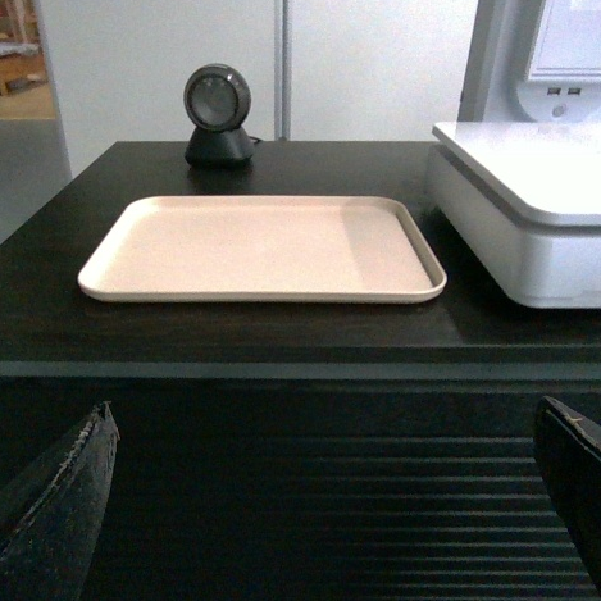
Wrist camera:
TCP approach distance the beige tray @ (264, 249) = 38.1 cm
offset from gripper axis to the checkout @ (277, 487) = left 0.7 cm, then down 27.5 cm
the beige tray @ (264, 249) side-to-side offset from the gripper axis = left 1.8 cm
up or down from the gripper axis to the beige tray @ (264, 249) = down
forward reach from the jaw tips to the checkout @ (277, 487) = 21.3 cm
